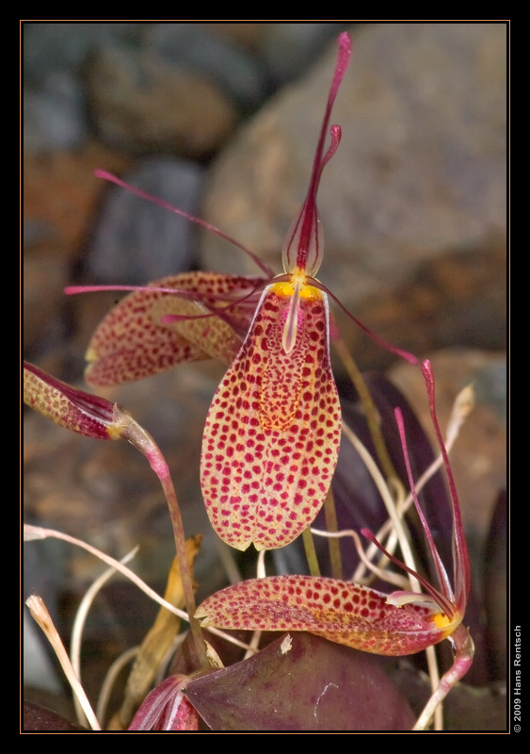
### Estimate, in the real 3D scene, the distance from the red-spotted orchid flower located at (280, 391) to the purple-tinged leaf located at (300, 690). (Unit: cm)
around 2.8 centimeters

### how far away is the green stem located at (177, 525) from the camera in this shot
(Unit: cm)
around 10.0 centimeters

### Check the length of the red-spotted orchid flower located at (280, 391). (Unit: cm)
around 5.0 centimeters

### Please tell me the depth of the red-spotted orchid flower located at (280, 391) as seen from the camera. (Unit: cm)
around 10.1 centimeters

